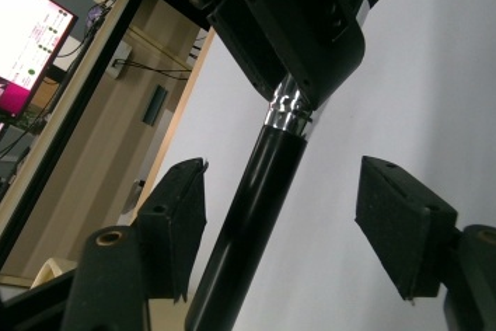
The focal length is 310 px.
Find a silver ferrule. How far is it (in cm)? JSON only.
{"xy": [289, 117], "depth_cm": 9.9}
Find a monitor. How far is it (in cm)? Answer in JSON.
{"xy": [10, 35], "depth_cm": 140.5}
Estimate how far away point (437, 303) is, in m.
0.130
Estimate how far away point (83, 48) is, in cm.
149.7
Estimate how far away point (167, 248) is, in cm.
7.5
